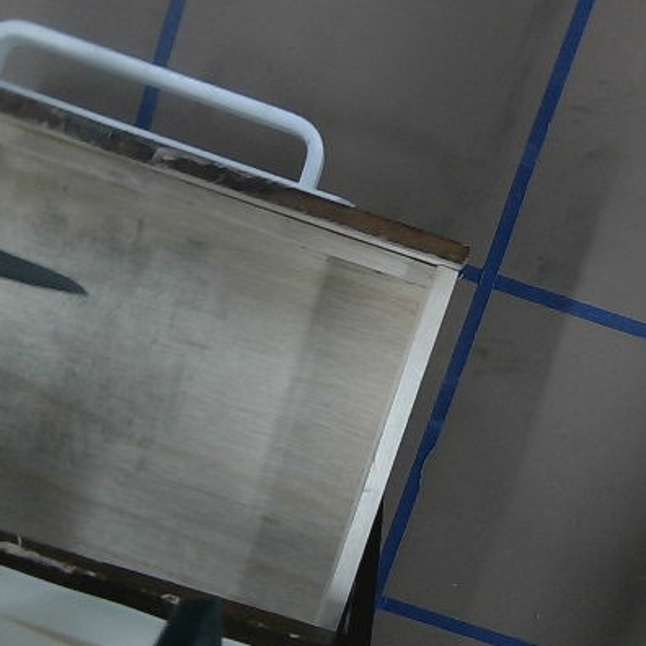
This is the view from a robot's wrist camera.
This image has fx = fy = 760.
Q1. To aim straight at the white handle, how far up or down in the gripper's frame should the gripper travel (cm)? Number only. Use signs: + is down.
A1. -17.7

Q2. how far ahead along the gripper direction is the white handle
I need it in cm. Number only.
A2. 21.0

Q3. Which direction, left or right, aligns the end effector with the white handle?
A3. left

